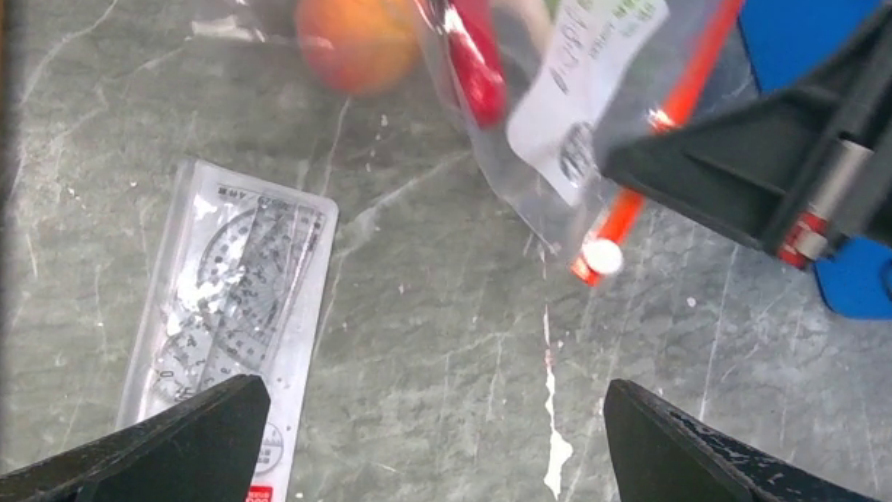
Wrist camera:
Which side of centre, left or right, is the only one the orange-red zip strip near (680, 106) is present in? right
Which side of the white label near (585, 63) would you tap to send it toward the middle of the picture, right or left? right
To reach the orange-red zip strip near (680, 106) from the image centre, should the gripper move towards or away from the image's left edge? away from
